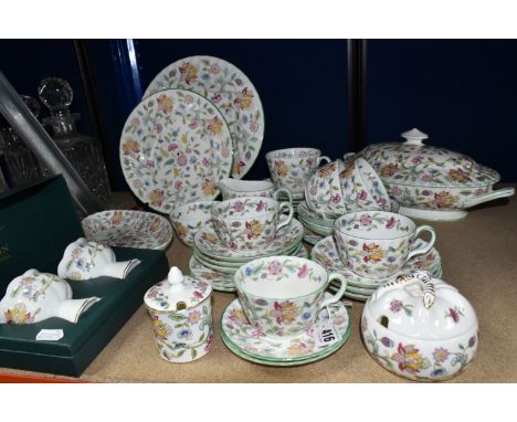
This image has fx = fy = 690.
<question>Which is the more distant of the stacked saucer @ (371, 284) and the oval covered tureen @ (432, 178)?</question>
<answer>the oval covered tureen</answer>
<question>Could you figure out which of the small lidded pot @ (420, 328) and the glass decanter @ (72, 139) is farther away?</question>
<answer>the glass decanter</answer>
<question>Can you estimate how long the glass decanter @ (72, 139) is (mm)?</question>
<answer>241 mm</answer>
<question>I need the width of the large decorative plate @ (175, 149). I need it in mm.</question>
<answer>206 mm</answer>
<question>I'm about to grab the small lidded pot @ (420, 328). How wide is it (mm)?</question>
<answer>129 mm</answer>
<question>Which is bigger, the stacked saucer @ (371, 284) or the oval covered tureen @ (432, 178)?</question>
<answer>the oval covered tureen</answer>
